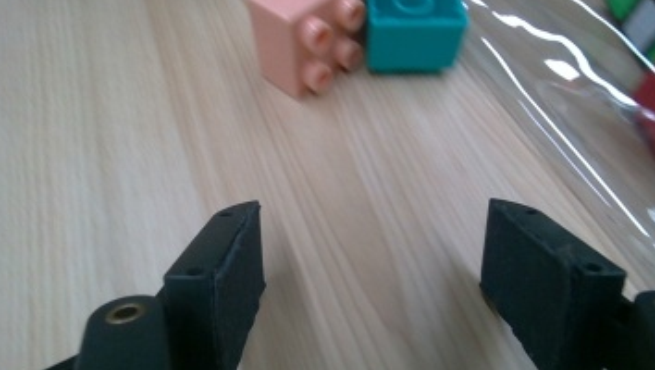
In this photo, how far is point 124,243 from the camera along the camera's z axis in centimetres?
11.5

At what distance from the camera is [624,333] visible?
59mm

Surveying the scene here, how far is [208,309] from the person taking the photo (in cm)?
6.2

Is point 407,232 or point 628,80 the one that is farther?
point 628,80

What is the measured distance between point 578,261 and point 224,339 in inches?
2.29

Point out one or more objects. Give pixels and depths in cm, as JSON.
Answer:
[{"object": "pink brick", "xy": [306, 34], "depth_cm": 12.1}]

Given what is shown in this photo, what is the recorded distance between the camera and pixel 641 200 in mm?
119

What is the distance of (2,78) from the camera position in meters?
0.15

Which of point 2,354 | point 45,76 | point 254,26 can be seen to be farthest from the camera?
point 45,76

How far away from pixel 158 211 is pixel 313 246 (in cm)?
4.8

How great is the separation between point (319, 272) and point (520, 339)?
0.172ft

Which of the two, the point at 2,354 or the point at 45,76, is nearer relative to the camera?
the point at 2,354

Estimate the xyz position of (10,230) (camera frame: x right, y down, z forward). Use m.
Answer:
(-0.092, 0.013, 0.119)

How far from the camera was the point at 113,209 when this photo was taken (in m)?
0.12

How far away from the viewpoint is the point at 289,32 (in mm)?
120

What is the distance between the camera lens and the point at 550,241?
2.71 inches

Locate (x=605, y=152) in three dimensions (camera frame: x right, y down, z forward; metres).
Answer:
(0.091, -0.011, 0.128)

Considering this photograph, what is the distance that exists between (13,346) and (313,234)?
0.08m
